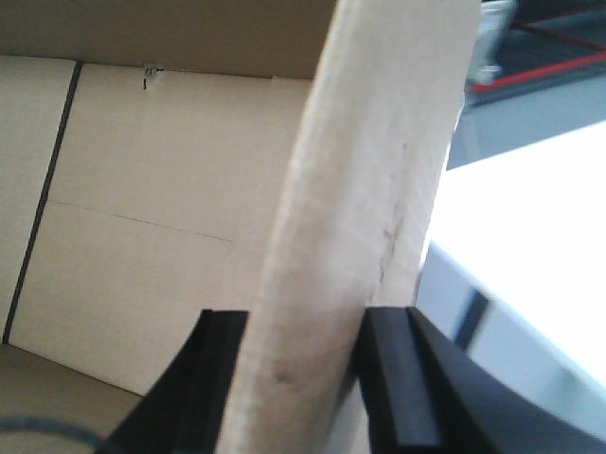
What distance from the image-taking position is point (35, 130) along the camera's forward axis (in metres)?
0.434

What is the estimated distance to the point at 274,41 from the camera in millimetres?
318

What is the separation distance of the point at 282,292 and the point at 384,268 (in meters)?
0.074

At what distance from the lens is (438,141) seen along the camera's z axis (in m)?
0.214

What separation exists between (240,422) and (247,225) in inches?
11.59

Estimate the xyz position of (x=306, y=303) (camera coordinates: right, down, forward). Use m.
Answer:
(0.001, 0.015, 0.075)

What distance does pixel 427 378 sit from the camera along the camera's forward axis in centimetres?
8.7

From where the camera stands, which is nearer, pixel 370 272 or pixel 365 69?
pixel 365 69

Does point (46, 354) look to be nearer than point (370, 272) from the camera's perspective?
No

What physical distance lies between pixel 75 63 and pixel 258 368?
408mm

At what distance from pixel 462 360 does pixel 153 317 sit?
317 mm

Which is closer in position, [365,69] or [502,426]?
[502,426]

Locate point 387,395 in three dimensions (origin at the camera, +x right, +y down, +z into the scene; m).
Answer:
(0.015, 0.032, 0.081)

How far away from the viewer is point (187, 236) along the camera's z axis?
0.350 meters

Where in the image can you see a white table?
[530,217]

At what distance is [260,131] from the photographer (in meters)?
0.353

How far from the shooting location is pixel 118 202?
1.242 feet

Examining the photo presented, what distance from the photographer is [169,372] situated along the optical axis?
3.55 inches
